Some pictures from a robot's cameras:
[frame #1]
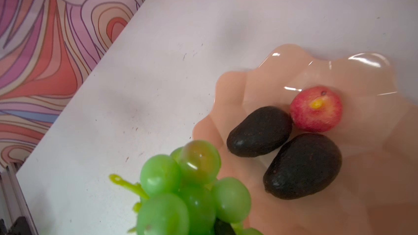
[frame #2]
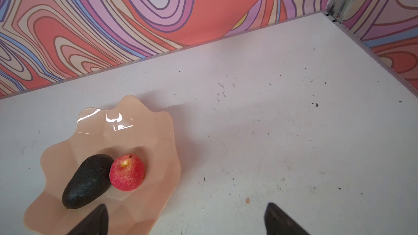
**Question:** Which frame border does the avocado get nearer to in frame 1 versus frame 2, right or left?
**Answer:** right

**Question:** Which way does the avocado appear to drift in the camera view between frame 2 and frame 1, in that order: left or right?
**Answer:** right

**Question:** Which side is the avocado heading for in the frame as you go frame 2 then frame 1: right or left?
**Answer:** right

